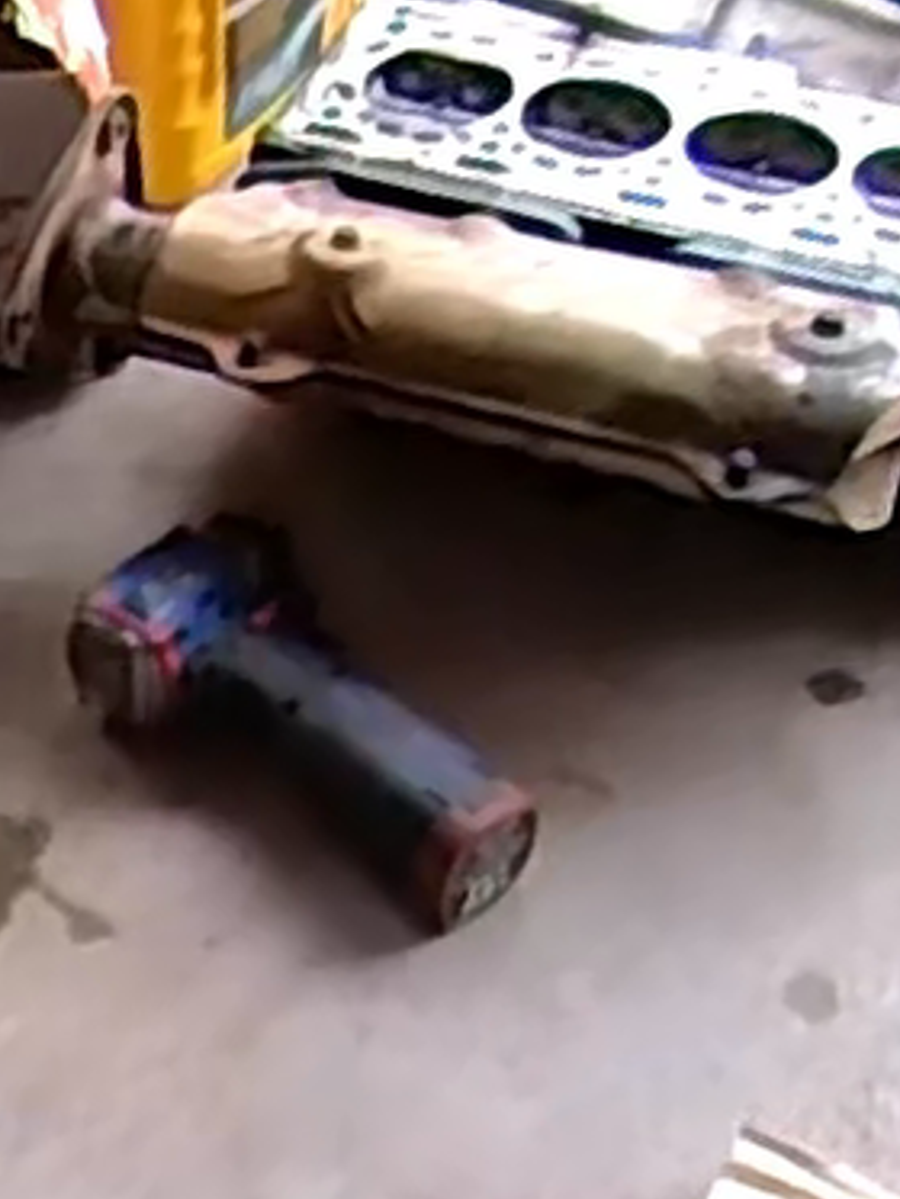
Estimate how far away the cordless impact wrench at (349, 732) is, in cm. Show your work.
Edges: (121, 562), (479, 917)
Real span parallel to the image plane: about 20.2 cm
Span in pixels = sqrt((479 - 121)^2 + (917 - 562)^2) = 504 px
Focal length: about 2310 px
Depth = focal length * real span / span in pixels = 2310 * 20.2 / 504 = 92.6 cm
